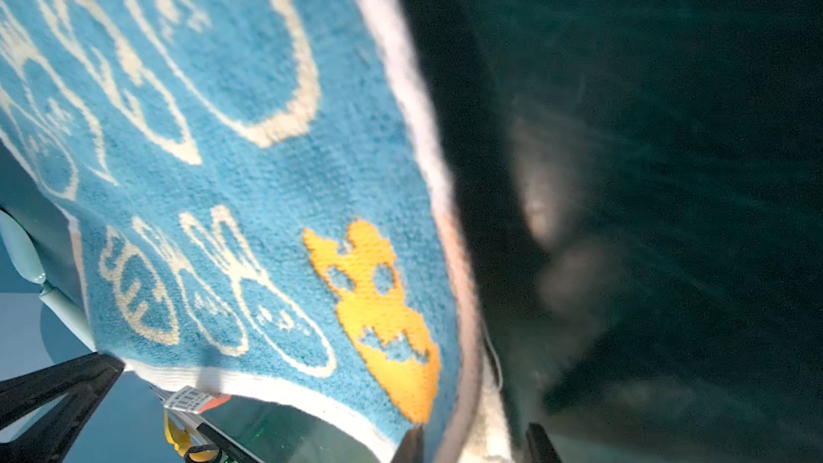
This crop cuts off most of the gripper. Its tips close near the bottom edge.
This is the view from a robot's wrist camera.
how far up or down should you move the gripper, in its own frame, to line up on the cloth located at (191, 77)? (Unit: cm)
up by 8.1 cm
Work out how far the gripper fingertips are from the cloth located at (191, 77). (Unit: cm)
10.1 cm
